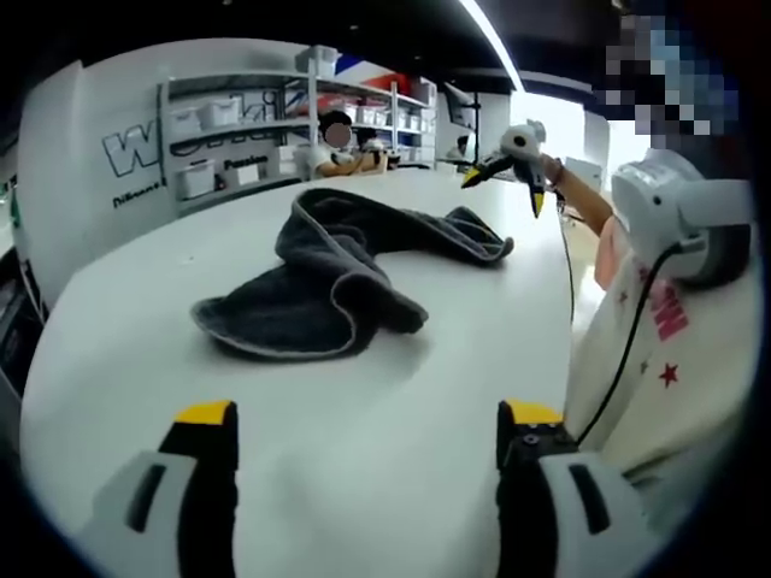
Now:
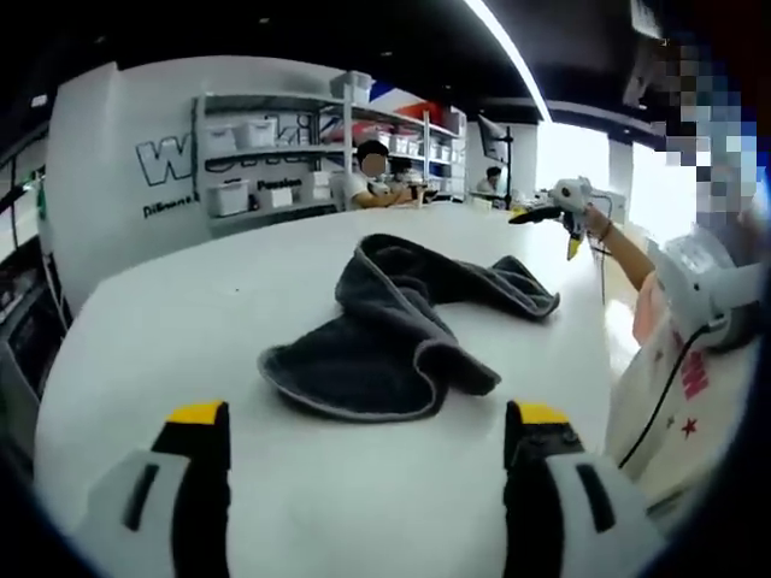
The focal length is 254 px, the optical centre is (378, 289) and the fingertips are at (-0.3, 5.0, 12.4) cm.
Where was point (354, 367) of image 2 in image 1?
[283, 311]
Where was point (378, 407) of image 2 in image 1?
[302, 346]
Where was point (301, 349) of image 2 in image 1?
[235, 299]
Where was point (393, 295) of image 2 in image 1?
[324, 240]
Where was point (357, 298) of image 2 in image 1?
[291, 247]
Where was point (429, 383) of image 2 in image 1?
[347, 317]
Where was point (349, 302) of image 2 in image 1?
[284, 252]
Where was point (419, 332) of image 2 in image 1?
[341, 270]
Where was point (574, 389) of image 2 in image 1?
[525, 332]
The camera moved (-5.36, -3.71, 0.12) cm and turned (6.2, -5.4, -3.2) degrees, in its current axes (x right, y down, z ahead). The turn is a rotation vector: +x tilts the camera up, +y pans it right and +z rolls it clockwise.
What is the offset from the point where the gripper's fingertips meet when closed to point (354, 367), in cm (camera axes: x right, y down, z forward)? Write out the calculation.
In image 1: (283, 311)
Lens distortion: too large to triangulate
Depth ≈ 26.0 cm
Right of the camera ≈ -2.5 cm
Down from the camera ≈ 8.4 cm
From the fingertips = (right, down, depth) - fingertips = (-2.5, 8.4, 26.0) - (-0.3, 5.0, 12.4) = (-2.2, 3.4, 13.6) cm
Would the fingertips close on that exact spot? no
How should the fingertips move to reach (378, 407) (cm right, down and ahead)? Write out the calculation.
In image 1: (302, 346)
Lens distortion: too large to triangulate
Depth ≈ 21.9 cm
Right of the camera ≈ 0.0 cm
Down from the camera ≈ 11.1 cm
From the fingertips = (right, down, depth) - fingertips = (0.0, 11.1, 21.9) - (-0.3, 5.0, 12.4) = (0.3, 6.1, 9.5) cm
Would the fingertips close on that exact spot? no
